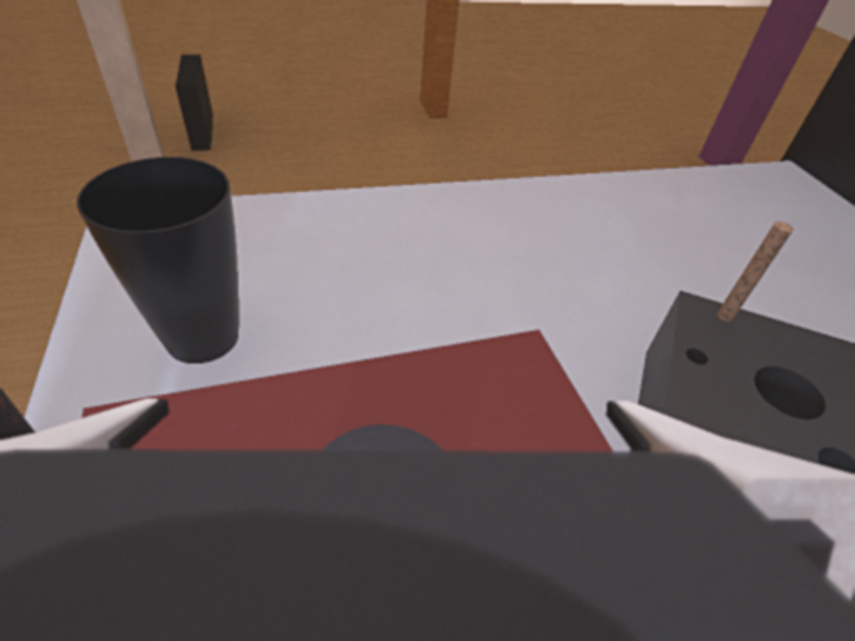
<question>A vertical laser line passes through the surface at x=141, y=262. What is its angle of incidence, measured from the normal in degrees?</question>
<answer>85</answer>
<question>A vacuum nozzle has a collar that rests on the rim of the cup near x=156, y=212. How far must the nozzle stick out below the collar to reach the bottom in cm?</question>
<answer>10.7</answer>
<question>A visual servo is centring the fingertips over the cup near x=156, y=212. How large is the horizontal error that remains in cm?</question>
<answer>20.3</answer>
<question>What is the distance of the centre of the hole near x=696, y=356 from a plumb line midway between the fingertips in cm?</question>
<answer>19.9</answer>
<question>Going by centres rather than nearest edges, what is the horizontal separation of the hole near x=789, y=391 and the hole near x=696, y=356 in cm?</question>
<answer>4.7</answer>
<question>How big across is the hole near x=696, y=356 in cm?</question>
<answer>1.2</answer>
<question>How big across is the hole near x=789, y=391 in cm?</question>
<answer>3.5</answer>
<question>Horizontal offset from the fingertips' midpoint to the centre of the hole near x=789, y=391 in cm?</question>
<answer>22.5</answer>
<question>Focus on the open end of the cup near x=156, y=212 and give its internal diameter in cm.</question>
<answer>6.9</answer>
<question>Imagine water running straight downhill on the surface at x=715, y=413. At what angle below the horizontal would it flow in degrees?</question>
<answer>0</answer>
